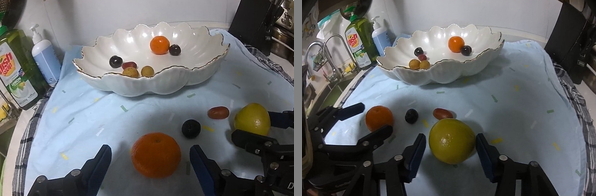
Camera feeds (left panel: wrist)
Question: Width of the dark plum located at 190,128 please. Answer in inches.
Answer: 0.9 inches

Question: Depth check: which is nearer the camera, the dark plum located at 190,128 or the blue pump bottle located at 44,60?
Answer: the dark plum

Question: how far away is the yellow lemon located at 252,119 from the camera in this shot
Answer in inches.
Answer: 4.2 inches

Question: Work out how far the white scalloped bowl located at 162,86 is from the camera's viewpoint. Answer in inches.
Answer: 5.9 inches

